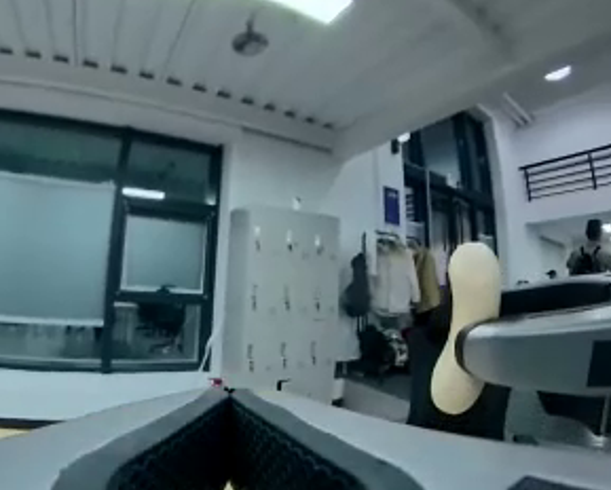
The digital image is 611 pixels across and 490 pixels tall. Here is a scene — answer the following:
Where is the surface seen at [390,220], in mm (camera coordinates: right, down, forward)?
(997, -281, 3823)

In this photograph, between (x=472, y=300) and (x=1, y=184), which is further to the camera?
(x=1, y=184)

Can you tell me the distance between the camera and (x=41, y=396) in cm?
171.2

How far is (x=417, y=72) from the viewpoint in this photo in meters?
2.32

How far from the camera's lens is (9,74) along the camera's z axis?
1.51m

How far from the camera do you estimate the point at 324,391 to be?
8.257 ft

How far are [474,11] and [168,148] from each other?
8.503 ft

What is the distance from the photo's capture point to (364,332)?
328.0 cm

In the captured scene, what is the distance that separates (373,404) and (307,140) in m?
2.54

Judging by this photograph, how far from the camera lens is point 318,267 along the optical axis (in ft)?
8.45

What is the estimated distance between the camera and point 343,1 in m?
1.24

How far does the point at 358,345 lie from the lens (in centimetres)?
328.4

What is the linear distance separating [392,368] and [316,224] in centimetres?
175.1

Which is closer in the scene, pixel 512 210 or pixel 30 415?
pixel 30 415

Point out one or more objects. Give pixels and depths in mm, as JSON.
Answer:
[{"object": "soap", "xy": [474, 277], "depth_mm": 143}]

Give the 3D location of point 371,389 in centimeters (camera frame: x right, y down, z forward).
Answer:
(62.2, 129.0, 280.5)

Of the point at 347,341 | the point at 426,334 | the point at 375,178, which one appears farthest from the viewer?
the point at 375,178

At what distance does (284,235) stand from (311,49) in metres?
1.37
